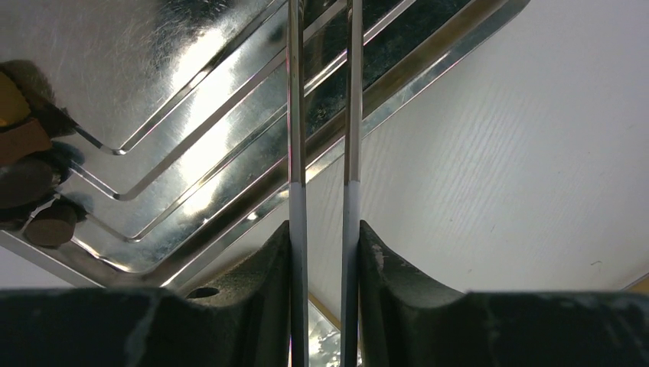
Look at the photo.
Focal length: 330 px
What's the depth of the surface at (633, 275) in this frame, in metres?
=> 0.310 m
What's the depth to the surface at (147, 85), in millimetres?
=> 180 mm
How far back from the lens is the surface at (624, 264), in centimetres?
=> 30.1 cm
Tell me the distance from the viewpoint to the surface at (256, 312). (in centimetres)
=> 6.1 cm
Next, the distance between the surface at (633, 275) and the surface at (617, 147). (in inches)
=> 5.9 in
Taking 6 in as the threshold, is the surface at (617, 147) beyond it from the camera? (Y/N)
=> Y
